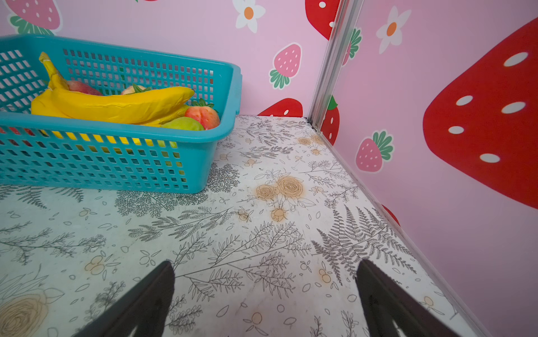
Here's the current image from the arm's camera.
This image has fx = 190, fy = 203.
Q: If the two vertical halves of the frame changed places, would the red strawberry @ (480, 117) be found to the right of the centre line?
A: no
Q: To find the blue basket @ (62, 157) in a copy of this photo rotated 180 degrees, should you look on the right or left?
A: right
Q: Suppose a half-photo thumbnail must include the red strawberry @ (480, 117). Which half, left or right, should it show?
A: right
